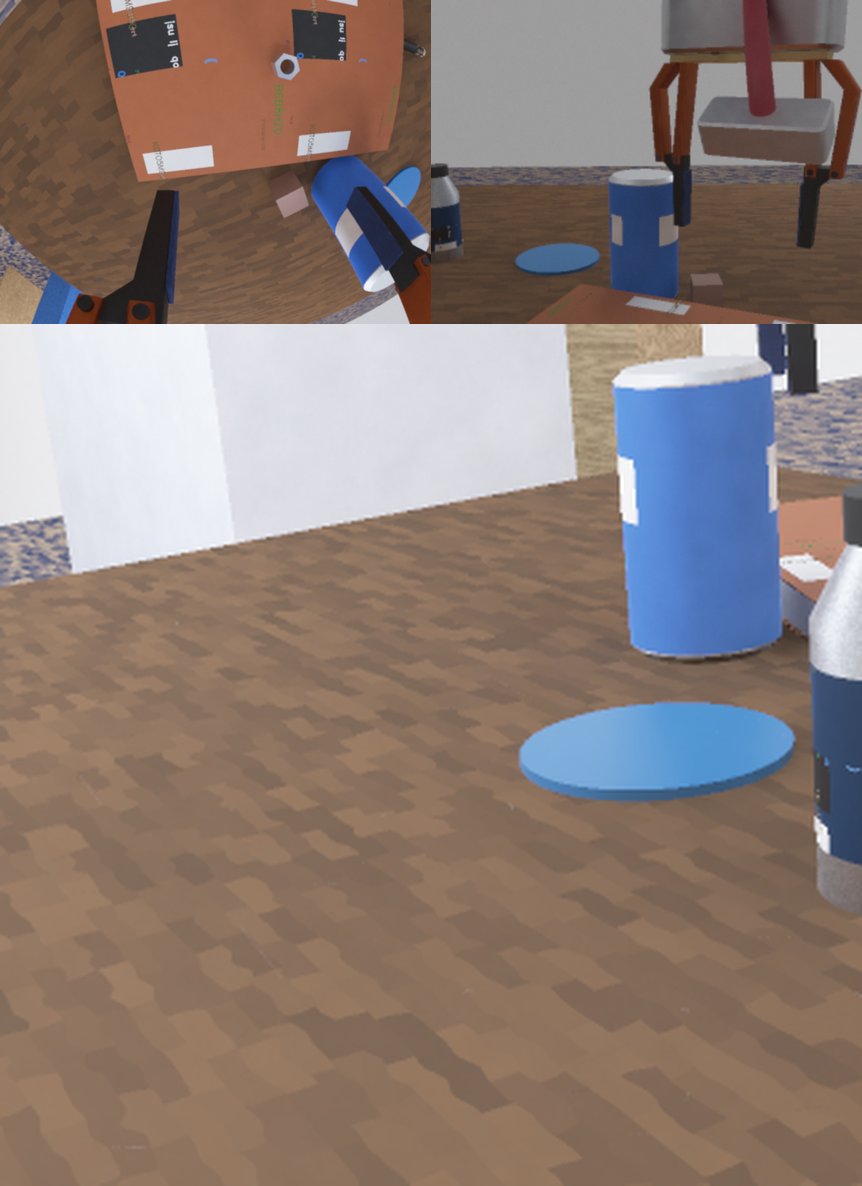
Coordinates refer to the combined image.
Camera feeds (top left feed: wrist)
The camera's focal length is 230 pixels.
To center the gripper on the coaster, go left or right?
A) left
B) right
-> B
How much more forward travel do the fingers need to be level with the battery?
A) 0.344 metres
B) 0.176 metres
C) 0.090 metres
-> C
What offset, measured in the gripper's frame, separates the fingertips from the can?
A) left by 0.083 metres, up by 0.055 metres and forward by 0.051 metres
B) right by 0.083 metres, up by 0.055 metres and forward by 0.051 metres
C) left by 0.083 metres, down by 0.055 metres and forward by 0.051 metres
D) right by 0.083 metres, down by 0.055 metres and forward by 0.051 metres
-> D
